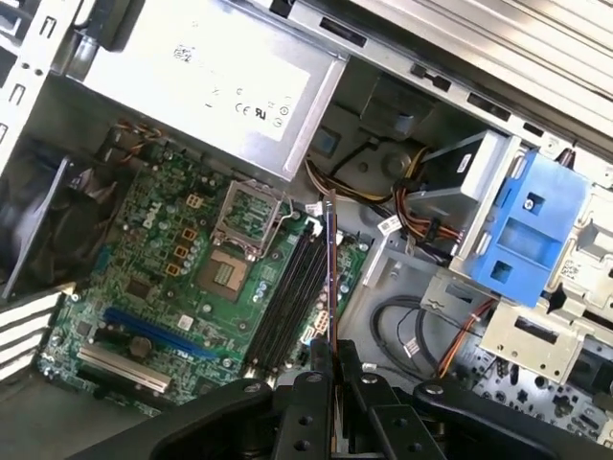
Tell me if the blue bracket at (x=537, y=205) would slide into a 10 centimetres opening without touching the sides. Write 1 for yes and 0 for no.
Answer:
1
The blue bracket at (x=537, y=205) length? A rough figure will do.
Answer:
It's 8 centimetres long.
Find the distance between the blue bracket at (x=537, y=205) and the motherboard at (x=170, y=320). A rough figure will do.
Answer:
The distance is about 32 centimetres.
